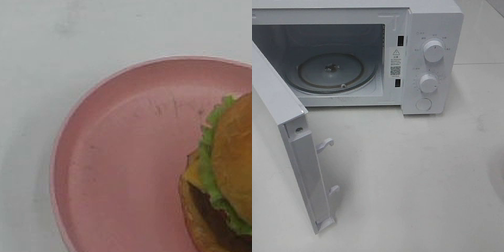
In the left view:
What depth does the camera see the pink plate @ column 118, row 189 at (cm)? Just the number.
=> 40.3
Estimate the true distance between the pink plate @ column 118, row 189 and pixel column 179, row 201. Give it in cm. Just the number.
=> 4.1
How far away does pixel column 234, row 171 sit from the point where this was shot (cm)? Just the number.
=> 32.5
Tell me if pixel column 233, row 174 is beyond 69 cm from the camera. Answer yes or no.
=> No
